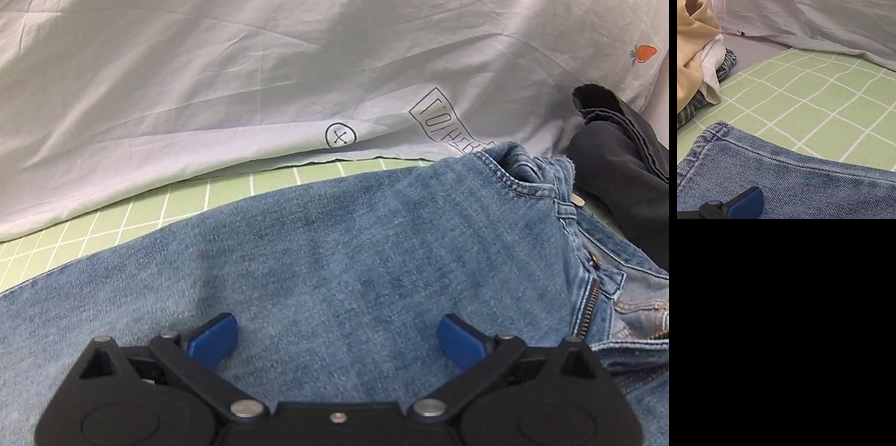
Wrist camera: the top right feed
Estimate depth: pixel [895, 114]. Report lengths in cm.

Its depth is about 19.8 centimetres.

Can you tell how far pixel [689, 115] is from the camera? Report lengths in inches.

Roughly 9.4 inches from the viewpoint.

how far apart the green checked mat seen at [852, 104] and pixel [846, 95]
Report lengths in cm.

Looks like 1.7 centimetres.

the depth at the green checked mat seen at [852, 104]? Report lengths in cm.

About 21.8 centimetres from the camera.

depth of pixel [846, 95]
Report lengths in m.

Estimated at 0.231 metres.

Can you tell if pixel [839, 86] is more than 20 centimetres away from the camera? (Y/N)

Y.

